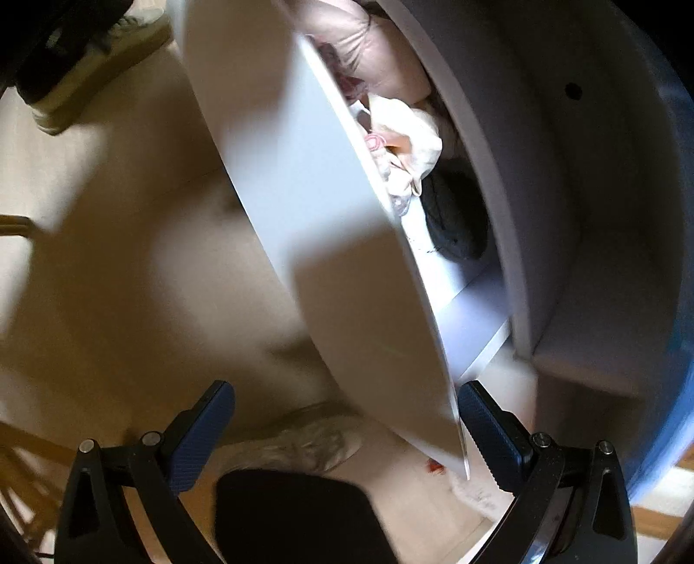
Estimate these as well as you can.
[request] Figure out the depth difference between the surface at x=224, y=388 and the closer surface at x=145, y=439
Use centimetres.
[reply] about 4.0 cm
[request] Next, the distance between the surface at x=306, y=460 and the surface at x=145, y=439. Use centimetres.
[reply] about 26.6 cm
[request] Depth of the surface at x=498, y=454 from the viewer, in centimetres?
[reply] about 6.7 cm
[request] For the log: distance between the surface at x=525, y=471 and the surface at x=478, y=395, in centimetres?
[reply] about 4.0 cm
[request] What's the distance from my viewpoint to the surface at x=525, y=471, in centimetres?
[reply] about 5.1 cm
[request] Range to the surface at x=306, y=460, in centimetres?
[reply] about 27.8 cm
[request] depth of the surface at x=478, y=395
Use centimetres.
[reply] about 8.9 cm
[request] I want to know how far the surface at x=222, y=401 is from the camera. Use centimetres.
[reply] about 9.4 cm
